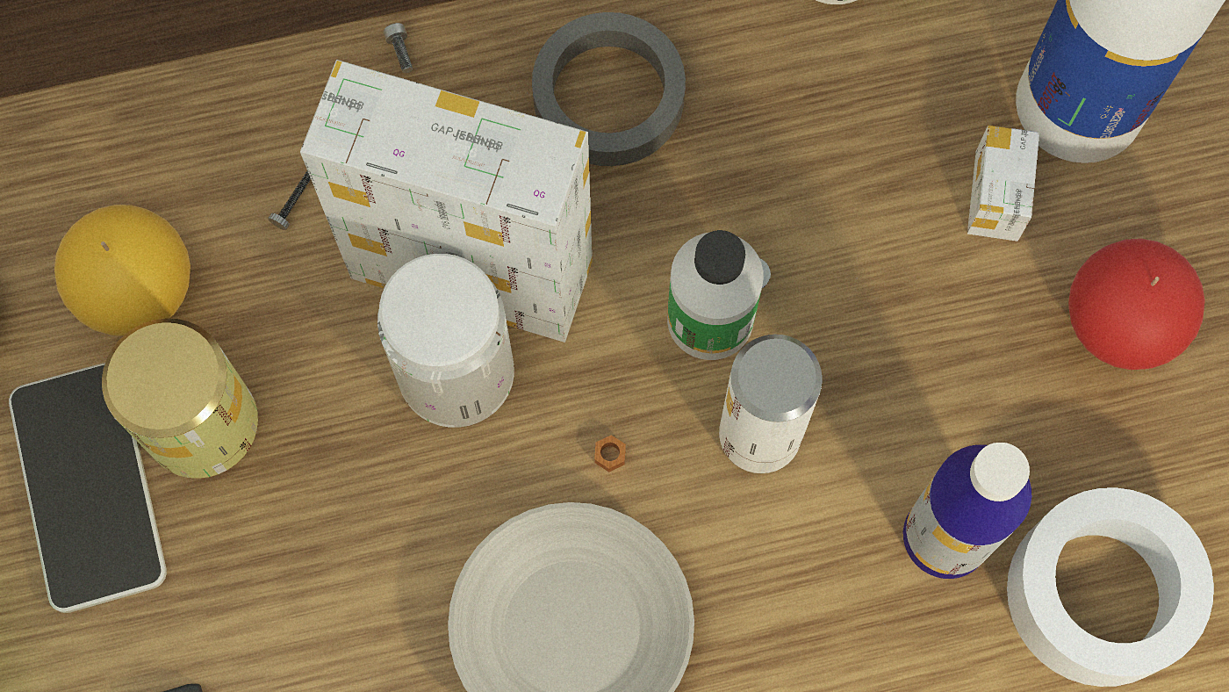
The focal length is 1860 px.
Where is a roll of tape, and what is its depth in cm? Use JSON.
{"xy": [621, 37], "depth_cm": 126.8}
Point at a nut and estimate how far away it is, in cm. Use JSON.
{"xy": [613, 443], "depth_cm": 119.1}
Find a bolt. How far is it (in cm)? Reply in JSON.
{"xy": [398, 39], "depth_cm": 127.4}
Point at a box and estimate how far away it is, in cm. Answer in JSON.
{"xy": [454, 191], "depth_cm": 102.4}
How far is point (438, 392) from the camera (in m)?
1.120
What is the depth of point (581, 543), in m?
1.169
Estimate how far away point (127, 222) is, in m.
1.166
